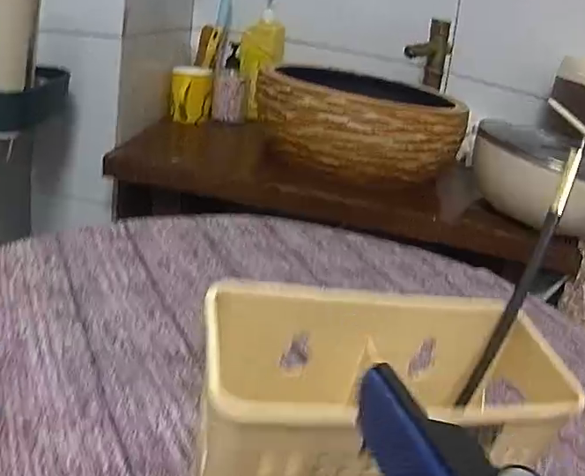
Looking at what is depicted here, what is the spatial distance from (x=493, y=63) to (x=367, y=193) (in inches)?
21.60

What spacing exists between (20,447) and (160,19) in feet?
2.781

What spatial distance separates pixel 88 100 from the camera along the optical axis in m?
0.827

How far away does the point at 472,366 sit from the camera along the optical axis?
0.236 m

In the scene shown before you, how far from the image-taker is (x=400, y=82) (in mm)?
1072

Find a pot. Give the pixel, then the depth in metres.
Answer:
(538,170), 0.751 metres

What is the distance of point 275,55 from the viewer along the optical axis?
1095mm

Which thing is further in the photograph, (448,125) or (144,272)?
(448,125)

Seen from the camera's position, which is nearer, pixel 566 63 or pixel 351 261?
pixel 351 261

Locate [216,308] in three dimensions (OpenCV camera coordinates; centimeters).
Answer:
(-2.8, 2.7, 20.0)

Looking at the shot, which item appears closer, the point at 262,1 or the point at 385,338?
the point at 385,338

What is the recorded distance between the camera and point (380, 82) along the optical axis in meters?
1.071

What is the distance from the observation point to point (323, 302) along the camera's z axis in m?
0.213

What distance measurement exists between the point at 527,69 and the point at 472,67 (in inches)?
5.35

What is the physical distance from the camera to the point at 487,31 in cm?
108.6

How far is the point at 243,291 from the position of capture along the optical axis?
0.203 metres

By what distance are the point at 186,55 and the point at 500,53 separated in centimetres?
70.7

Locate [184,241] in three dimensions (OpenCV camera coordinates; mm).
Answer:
(-113, 4, 561)
